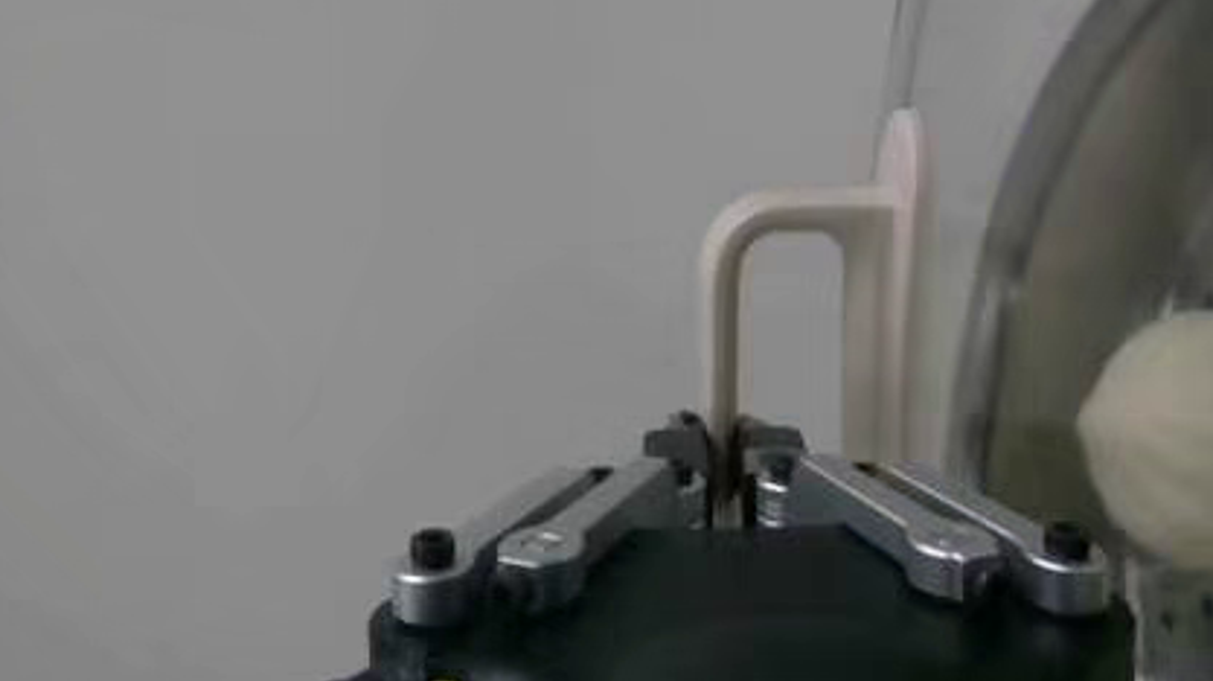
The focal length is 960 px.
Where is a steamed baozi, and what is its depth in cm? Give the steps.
Location: (1199, 437)
Edges: (1198, 309), (1198, 571)
Size in the image = 571 - 309 = 262 px
Real size ≈ 7.7 cm
Distance from the camera = focal length × real size / size in the image = 960 × 7.7 / 262 = 28.2 cm
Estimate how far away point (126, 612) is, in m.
0.524
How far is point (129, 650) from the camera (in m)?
0.524
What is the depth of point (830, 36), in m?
0.510
